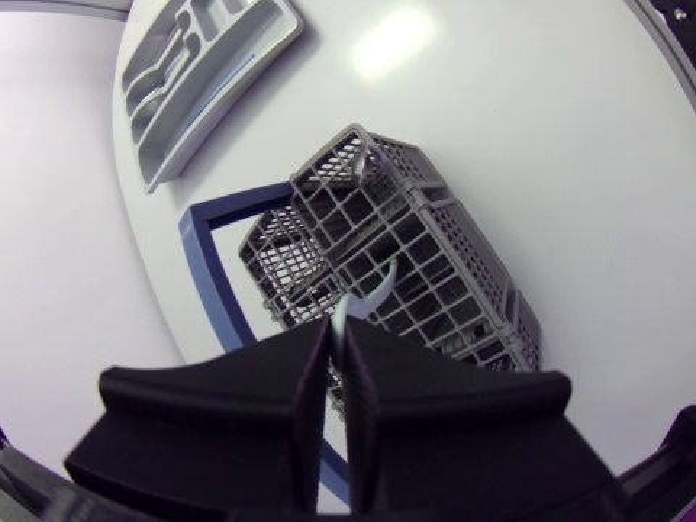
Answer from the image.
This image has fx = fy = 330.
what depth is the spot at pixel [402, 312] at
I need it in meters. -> 0.201 m.
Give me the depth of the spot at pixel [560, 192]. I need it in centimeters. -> 23.2 cm.
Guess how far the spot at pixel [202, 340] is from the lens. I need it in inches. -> 21.7 in.
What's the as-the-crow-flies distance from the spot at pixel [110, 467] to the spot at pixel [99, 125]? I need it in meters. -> 0.936 m.
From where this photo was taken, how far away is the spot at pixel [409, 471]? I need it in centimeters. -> 3.6 cm.
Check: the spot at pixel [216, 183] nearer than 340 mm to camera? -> No.
